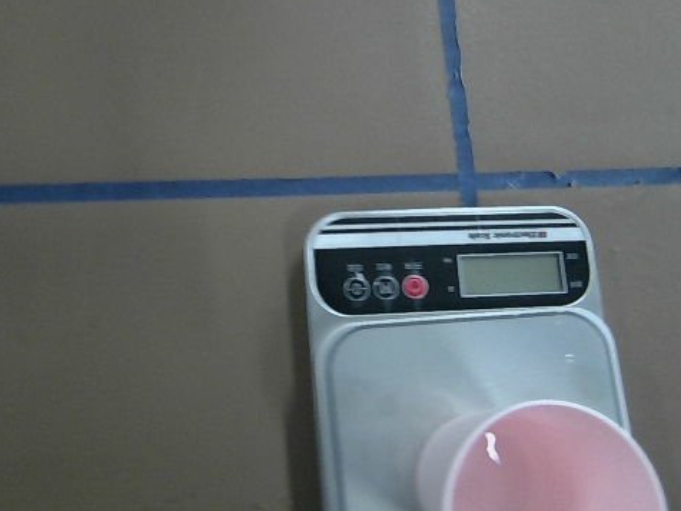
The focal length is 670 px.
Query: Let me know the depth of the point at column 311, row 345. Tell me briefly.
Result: 328 mm or so.
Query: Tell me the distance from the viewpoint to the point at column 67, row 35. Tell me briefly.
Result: Roughly 353 mm.
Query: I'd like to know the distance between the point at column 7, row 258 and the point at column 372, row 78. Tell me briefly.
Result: Around 213 mm, point to point.
